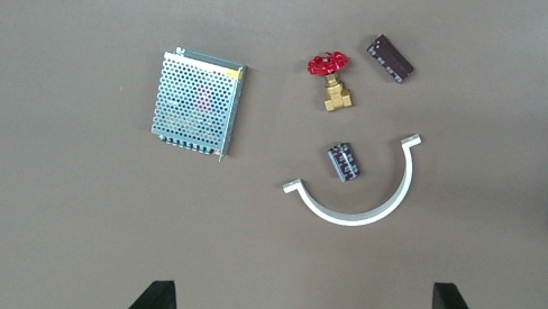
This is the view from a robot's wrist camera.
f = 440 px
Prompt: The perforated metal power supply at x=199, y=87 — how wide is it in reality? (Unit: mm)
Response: 105

